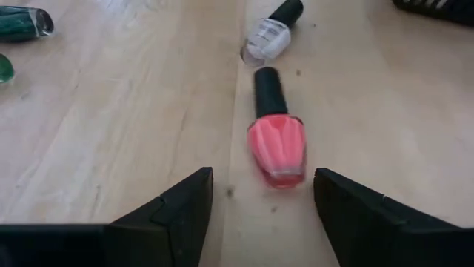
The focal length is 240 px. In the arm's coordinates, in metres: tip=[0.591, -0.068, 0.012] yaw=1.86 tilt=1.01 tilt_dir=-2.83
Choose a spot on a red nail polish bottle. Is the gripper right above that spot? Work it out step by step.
Red nail polish bottle: at (277, 139)
Spot straight below the gripper: (262, 175)
Offset right in the image ≈ 0.005 m
Offset up in the image ≈ 0.007 m
Image right, in the arm's axes = (cos(yaw), sin(yaw)) = (cos(1.86), sin(1.86)) = (-0.285, 0.958)
Image up, in the arm's axes = (-sin(yaw), cos(yaw)) = (-0.958, -0.285)
Move = offset right × image right + offset up × image up = 0.005 × (-0.285, 0.958) + 0.007 × (-0.958, -0.285) = (-0.008, 0.003) m
Target = tip + move = (0.591, -0.068) + (-0.008, 0.003) = (0.583, -0.065) m
Length of the move = √((-0.008)² + 0.003²) = 0.009 m
Lined up (within 0.02 m)? 0.009 < 0.02, so yes
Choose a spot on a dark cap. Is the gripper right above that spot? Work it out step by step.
Dark cap: at (270, 103)
Spot straight below the gripper: (262, 175)
Offset right in the image ≈ 0.004 m
Offset up in the image ≈ 0.027 m
Image right, in the arm's axes = (cos(yaw), sin(yaw)) = (cos(1.86), sin(1.86)) = (-0.285, 0.958)
Image up, in the arm's axes = (-sin(yaw), cos(yaw)) = (-0.958, -0.285)
Move = offset right × image right + offset up × image up = 0.004 × (-0.285, 0.958) + 0.027 × (-0.958, -0.285) = (-0.027, -0.004) m
Target = tip + move = (0.591, -0.068) + (-0.027, -0.004) = (0.564, -0.072) m
Length of the move = √((-0.027)² + (-0.004)²) = 0.027 m
Lined up (within 0.02 m)? 0.027 ≥ 0.02, so no
